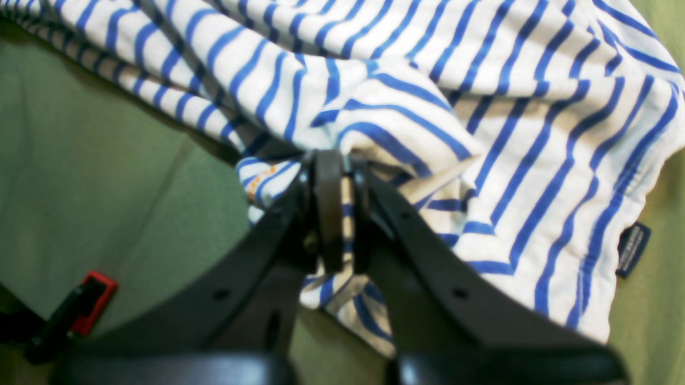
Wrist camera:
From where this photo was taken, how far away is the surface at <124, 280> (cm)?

About 17.6 centimeters

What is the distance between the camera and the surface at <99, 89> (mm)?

About 201 millimeters

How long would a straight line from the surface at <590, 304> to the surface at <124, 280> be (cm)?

About 27.0 centimeters

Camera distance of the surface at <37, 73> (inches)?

About 8.0 inches

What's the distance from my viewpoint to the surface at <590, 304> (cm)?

About 16.2 centimeters

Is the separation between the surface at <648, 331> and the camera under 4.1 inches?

No

